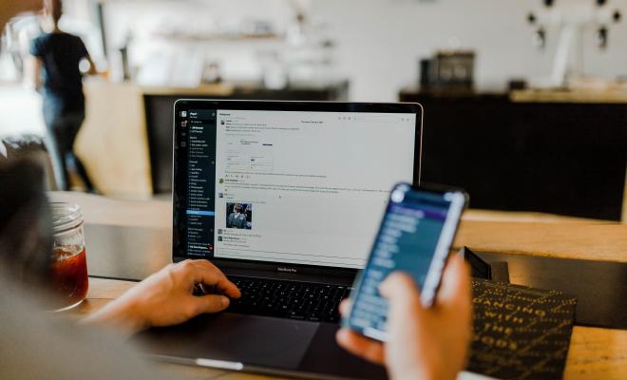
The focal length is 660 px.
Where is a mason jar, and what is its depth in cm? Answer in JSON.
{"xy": [68, 256], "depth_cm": 72.0}
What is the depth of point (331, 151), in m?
0.77
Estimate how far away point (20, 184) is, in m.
0.62
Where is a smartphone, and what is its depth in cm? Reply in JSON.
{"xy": [407, 250], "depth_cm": 55.7}
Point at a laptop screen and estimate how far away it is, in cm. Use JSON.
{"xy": [286, 181], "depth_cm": 78.1}
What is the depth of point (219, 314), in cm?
69.5
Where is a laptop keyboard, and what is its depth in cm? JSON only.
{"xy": [289, 299], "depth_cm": 72.6}
